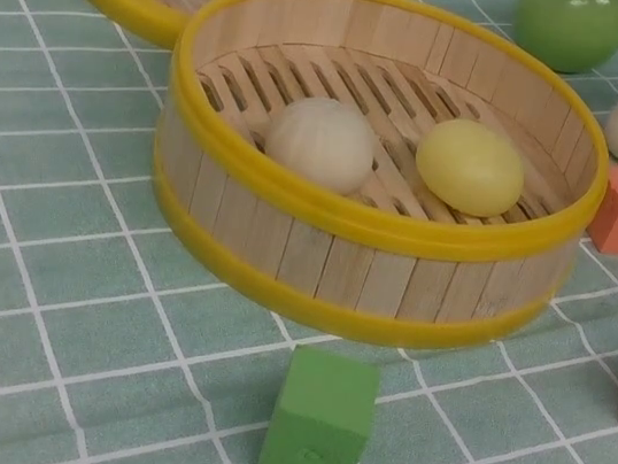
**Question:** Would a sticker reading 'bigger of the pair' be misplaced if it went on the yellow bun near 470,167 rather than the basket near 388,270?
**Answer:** yes

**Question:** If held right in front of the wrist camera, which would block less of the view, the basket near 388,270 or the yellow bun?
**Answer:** the yellow bun

